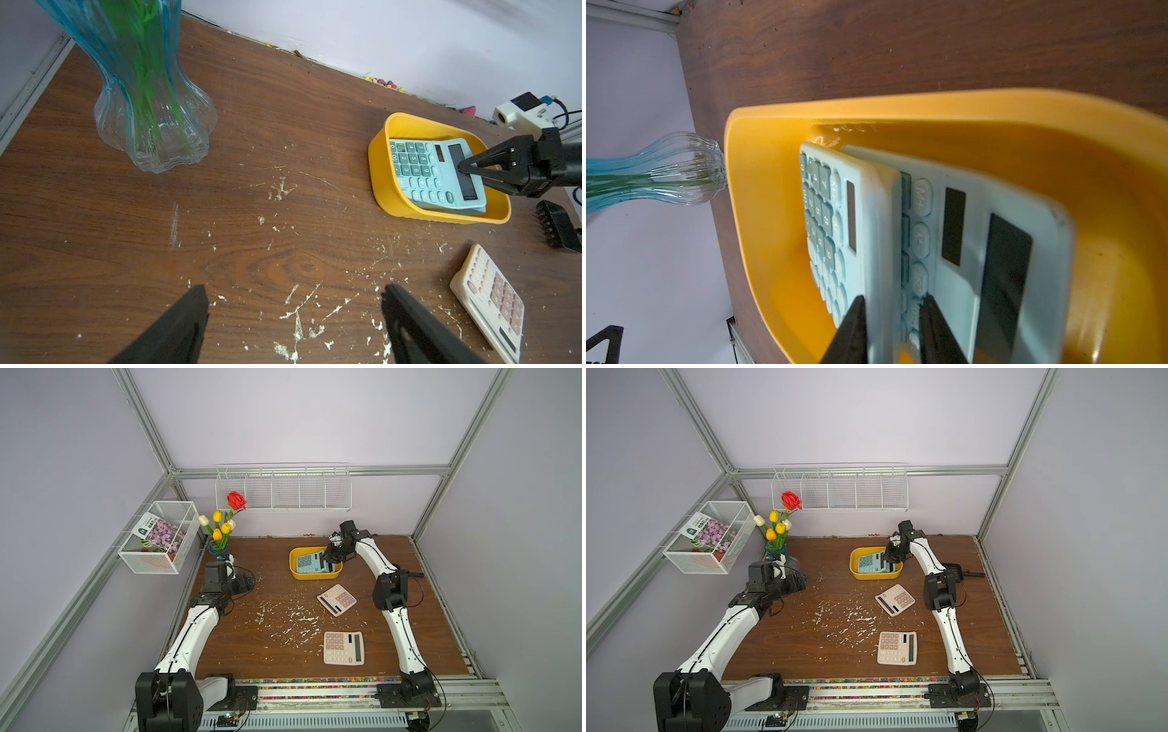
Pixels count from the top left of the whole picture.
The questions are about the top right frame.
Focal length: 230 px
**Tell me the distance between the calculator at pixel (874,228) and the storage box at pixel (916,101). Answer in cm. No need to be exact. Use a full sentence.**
The segment joining the calculator at pixel (874,228) and the storage box at pixel (916,101) has a length of 4 cm.

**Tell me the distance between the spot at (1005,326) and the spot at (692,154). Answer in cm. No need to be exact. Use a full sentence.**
The segment joining the spot at (1005,326) and the spot at (692,154) has a length of 46 cm.

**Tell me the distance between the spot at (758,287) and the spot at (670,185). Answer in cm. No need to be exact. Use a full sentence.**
The segment joining the spot at (758,287) and the spot at (670,185) has a length of 28 cm.

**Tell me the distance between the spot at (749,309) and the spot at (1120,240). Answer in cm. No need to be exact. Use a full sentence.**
The segment joining the spot at (749,309) and the spot at (1120,240) has a length of 63 cm.

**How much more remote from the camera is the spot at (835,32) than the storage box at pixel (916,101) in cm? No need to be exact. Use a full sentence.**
Taking the storage box at pixel (916,101) as the reference, the spot at (835,32) is farther away by 11 cm.

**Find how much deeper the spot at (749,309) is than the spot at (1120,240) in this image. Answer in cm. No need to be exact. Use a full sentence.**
The spot at (749,309) is farther from the camera than the spot at (1120,240) by 45 cm.

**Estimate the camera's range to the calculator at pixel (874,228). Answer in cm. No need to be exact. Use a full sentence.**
Along the camera's viewing axis, the calculator at pixel (874,228) is 8 cm out.

